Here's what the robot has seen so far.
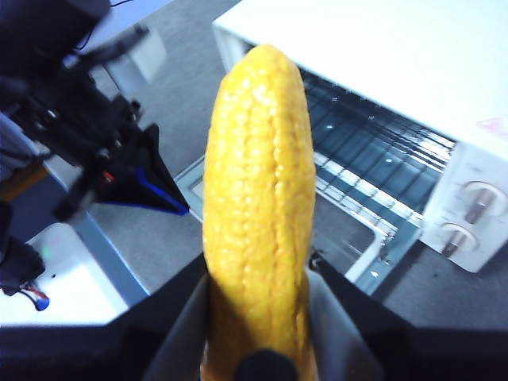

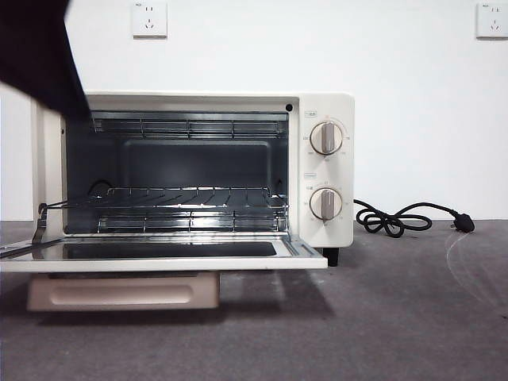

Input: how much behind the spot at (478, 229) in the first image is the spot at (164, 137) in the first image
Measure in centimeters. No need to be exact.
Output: 27 centimetres
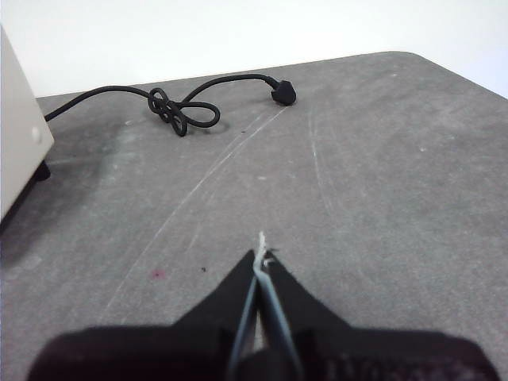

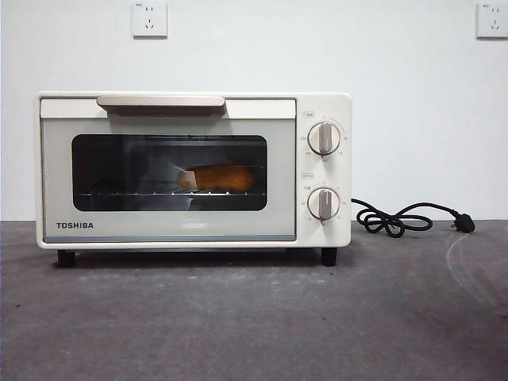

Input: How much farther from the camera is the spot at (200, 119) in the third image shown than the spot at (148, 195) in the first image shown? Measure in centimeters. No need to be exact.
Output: 19 centimetres
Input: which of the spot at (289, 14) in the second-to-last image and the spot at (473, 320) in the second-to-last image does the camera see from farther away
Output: the spot at (289, 14) in the second-to-last image
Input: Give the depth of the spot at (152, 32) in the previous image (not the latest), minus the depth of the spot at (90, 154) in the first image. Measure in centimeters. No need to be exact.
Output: 36 centimetres
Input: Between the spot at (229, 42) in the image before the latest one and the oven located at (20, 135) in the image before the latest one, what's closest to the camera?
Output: the oven located at (20, 135) in the image before the latest one
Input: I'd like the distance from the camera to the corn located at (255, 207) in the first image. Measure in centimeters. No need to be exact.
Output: 10 centimetres
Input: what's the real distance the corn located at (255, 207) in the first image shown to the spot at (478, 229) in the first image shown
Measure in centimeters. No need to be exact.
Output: 31 centimetres
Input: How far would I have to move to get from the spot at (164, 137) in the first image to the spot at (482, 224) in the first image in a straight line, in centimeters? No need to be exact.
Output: 47 centimetres
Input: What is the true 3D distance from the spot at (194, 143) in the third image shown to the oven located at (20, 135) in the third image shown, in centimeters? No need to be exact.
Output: 19 centimetres
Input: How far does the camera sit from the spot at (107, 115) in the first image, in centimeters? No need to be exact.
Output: 29 centimetres
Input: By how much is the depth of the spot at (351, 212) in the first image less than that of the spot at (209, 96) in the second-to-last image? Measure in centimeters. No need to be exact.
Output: 15 centimetres
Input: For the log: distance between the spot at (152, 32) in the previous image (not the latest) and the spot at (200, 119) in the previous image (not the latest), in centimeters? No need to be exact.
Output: 25 centimetres
